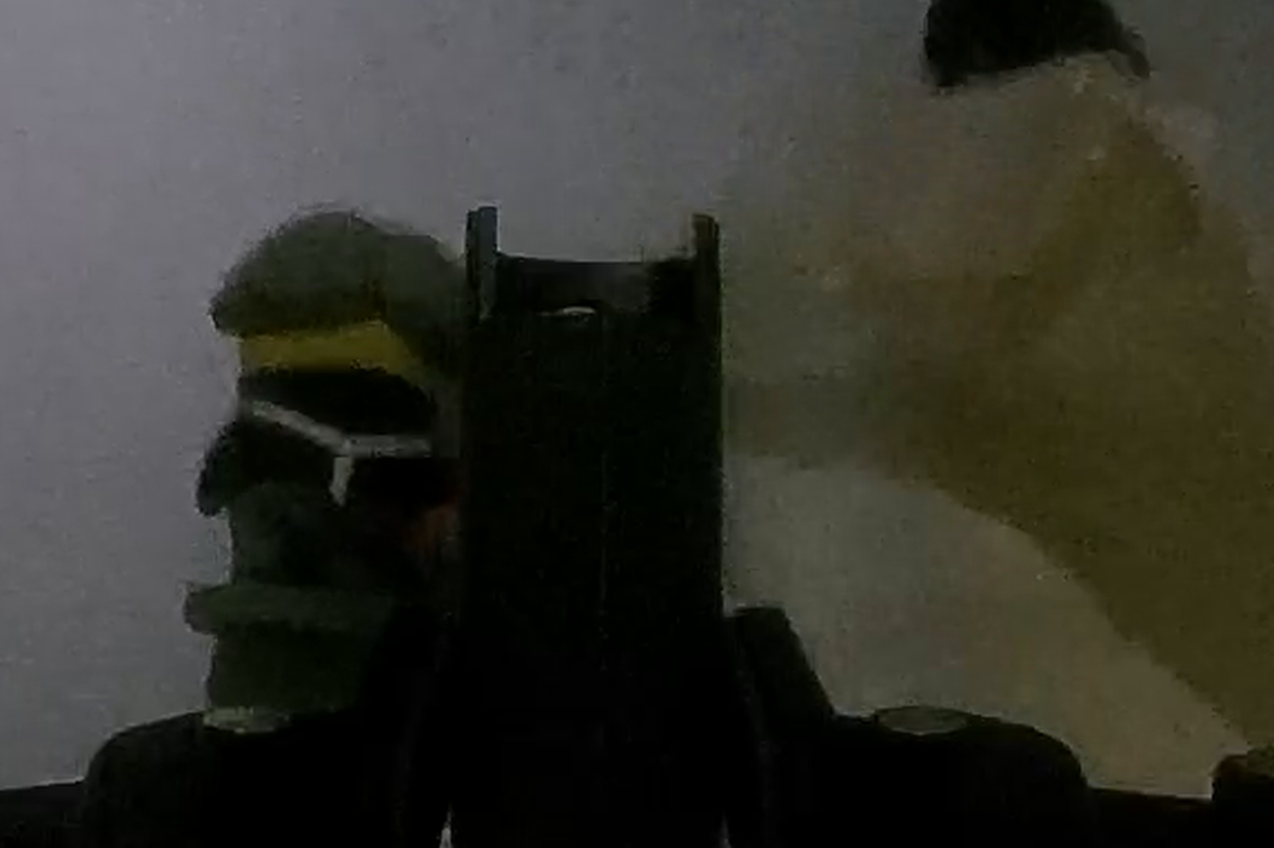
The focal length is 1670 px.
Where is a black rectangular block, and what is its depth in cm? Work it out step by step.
Pixel: (589, 496)
Edges: (453, 654), (724, 657)
Apparent size = sqrt((724 - 453)**2 + (657 - 654)**2) = 271 px
Actual size ~ 2.2 cm
Distance from the camera = focal length * actual size / apparent size = 1670 * 2.2 / 271 = 13.6 cm
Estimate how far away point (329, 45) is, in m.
0.276
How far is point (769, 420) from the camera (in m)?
0.240
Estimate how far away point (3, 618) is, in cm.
23.1
